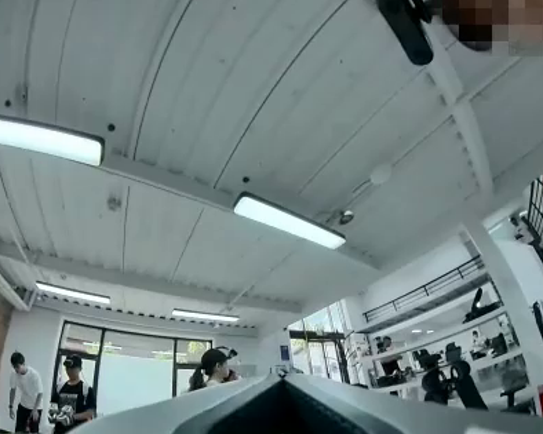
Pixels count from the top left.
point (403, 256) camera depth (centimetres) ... 250.1
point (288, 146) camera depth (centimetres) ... 154.5
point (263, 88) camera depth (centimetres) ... 125.0
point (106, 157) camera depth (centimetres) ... 128.8
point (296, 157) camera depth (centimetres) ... 161.8
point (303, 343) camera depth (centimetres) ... 493.3
